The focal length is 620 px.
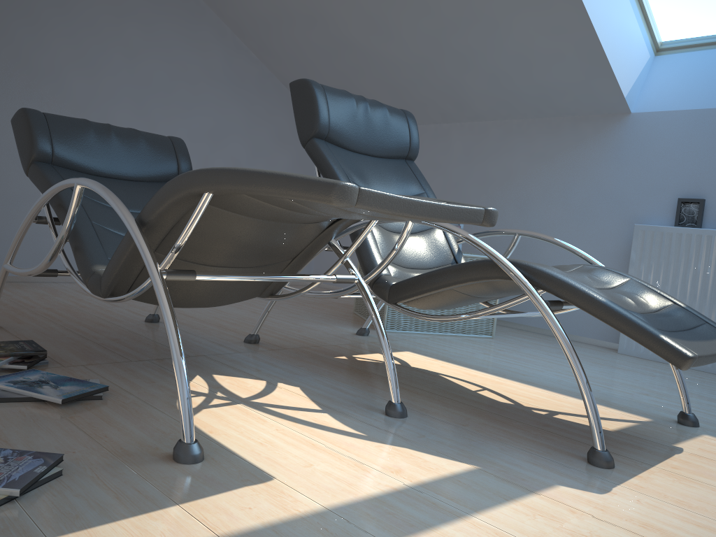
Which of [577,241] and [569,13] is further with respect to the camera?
[577,241]

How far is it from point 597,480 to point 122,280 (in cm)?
150

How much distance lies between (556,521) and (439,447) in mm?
456

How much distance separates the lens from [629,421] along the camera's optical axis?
226 centimetres

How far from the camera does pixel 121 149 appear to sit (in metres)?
2.76

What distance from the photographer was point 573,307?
2052mm

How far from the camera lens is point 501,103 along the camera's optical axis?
4.41 m

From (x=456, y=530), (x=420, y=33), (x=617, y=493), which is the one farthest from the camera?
(x=420, y=33)

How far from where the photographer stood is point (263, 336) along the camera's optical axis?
3163 millimetres

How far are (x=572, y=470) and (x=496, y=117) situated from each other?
3364 millimetres

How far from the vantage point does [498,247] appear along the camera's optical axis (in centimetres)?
458

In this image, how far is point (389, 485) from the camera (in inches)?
57.9

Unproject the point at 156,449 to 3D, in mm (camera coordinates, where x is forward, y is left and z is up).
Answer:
(1540, 499, -451)

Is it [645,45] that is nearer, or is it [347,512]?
[347,512]

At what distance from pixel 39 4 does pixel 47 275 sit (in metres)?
2.58

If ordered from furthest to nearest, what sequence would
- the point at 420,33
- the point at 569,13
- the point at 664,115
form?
the point at 420,33 > the point at 664,115 > the point at 569,13

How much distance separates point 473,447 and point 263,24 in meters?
4.02

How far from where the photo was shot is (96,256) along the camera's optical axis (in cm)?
211

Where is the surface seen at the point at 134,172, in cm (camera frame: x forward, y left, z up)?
(277, 100, 43)

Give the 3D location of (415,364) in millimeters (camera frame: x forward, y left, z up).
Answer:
(2869, -267, -445)

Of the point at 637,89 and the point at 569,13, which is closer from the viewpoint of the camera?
the point at 569,13

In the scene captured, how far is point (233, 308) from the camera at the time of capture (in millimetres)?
4040

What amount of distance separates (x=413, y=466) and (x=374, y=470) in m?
0.12
